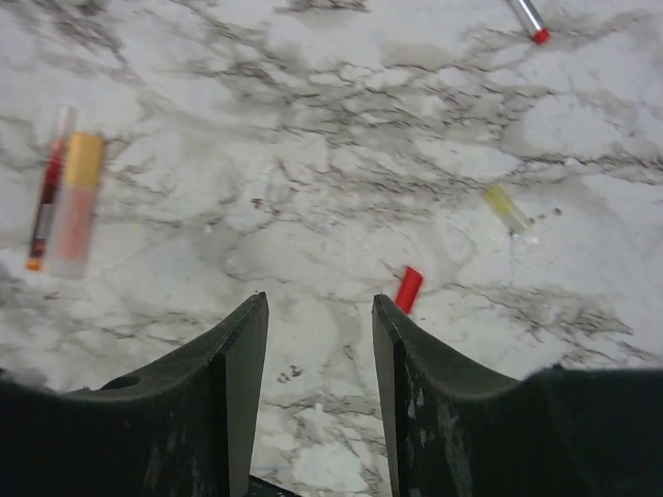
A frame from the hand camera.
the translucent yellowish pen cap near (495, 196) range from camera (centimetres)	29.8
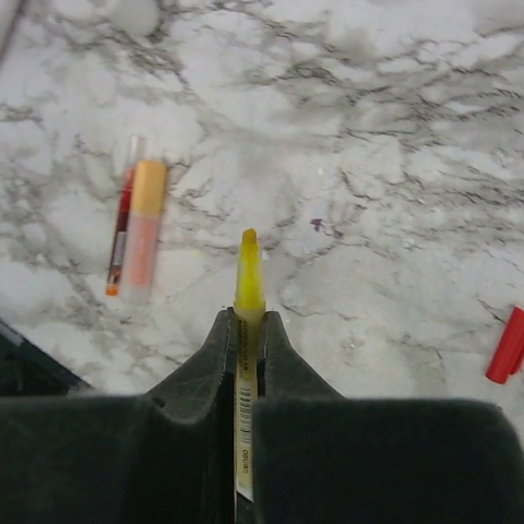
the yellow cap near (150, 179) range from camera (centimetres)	34.0
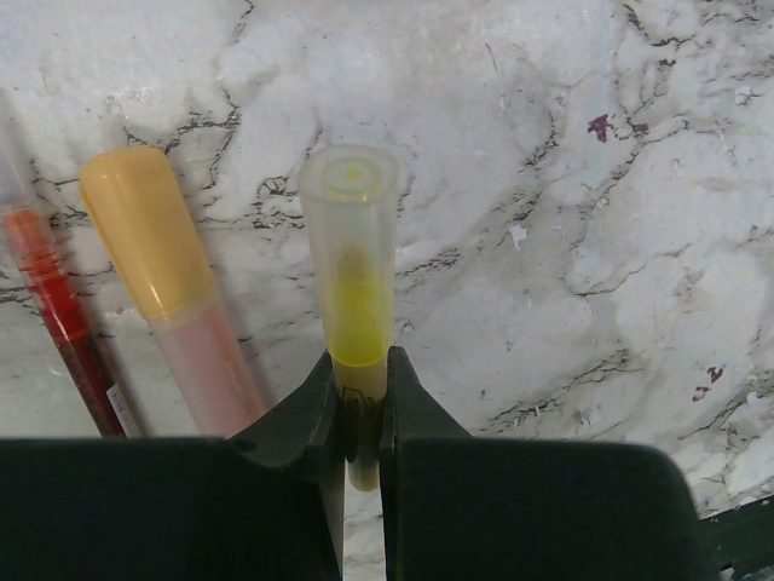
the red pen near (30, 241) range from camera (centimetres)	12.0
